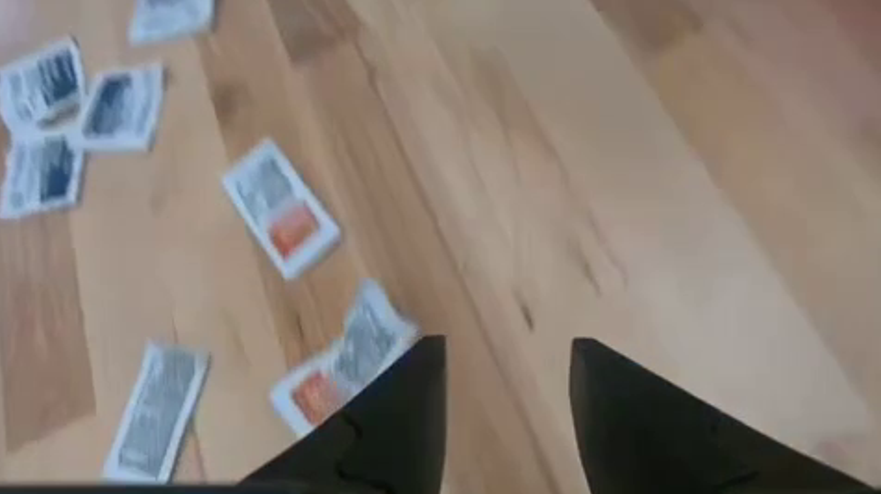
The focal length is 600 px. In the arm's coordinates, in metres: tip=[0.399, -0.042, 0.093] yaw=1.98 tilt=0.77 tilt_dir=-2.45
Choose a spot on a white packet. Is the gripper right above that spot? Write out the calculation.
White packet: pixel (141, 459)
Spot straight below the gripper: (565, 420)
Error right in the picture ≈ -0.168 m
Error up in the picture ≈ -0.011 m
Picture right, in the arm's axes = (cos(yaw), sin(yaw)) = (cos(1.98), sin(1.98)) = (-0.398, 0.917)
Picture up, in the arm's axes = (-sin(yaw), cos(yaw)) = (-0.917, -0.398)
Move = error right × picture right + error up × picture up = -0.168 × (-0.398, 0.917) + (-0.011) × (-0.917, -0.398) = (0.077, -0.150) m
Target = tip + move = (0.399, -0.042) + (0.077, -0.150) = (0.476, -0.192) m
Length of the move = √(0.077² + (-0.150)²) = 0.169 m
Lined up (within 0.02 m)? 0.169 ≥ 0.02, so no
